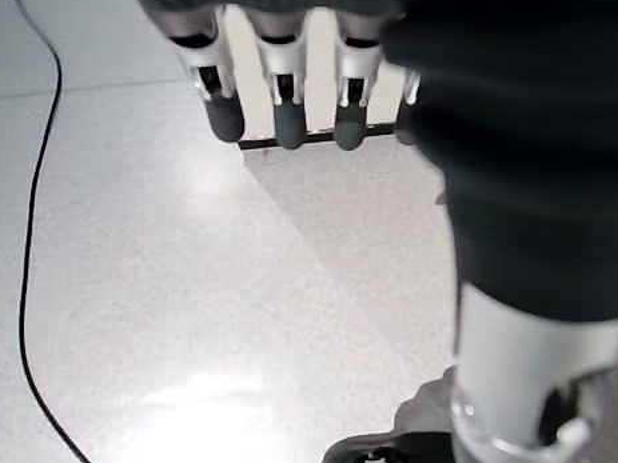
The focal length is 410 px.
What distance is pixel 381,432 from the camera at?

45.9 cm

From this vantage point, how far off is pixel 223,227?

58.5 cm

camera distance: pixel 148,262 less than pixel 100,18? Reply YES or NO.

YES

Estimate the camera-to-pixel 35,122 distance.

68.4 cm

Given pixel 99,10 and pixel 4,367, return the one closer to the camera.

pixel 4,367

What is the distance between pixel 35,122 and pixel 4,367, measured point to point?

37.8 cm

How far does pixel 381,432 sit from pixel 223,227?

34.2 cm

